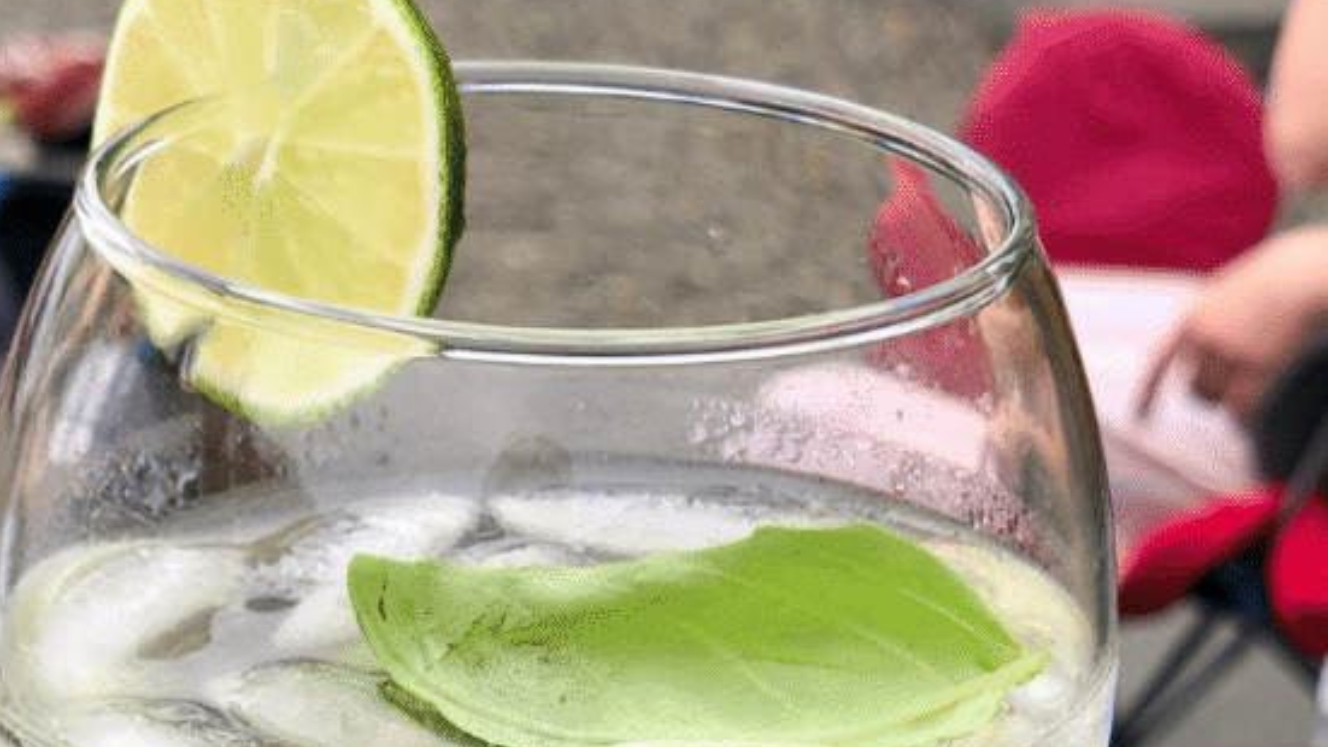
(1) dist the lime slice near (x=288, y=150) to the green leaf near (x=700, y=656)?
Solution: 59 mm.
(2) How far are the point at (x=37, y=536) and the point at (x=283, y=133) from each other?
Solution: 38 mm.
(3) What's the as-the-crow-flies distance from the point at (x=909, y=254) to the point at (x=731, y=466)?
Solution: 28 mm.
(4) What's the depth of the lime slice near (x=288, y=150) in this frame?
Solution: 308 mm.
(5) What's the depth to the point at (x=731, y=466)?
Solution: 298 mm.
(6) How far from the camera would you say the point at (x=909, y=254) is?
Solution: 312 mm.
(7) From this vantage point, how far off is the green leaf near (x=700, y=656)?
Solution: 279 mm.
